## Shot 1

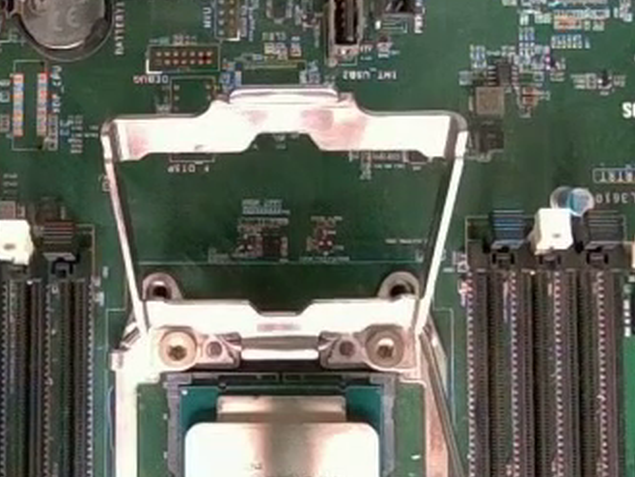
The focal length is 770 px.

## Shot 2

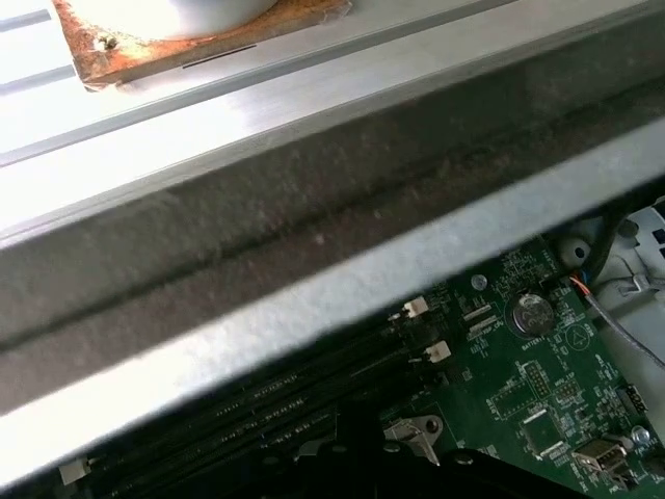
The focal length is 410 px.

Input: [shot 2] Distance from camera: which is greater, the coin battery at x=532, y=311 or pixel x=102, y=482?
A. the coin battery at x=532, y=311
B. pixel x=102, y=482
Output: A
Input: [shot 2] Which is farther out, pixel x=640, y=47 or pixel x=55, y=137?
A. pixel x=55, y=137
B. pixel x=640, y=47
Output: A
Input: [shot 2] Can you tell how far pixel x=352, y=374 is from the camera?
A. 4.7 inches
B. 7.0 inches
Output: B
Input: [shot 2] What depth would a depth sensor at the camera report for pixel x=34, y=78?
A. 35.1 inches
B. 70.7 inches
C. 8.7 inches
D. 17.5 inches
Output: C
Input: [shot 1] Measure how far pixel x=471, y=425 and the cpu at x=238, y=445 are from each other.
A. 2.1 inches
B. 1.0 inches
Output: A
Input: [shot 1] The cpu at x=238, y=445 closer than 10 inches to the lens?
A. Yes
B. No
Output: A
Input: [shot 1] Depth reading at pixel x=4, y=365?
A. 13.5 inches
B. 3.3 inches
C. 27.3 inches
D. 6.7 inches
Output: D
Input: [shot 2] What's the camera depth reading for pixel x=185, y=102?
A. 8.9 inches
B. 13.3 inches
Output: A
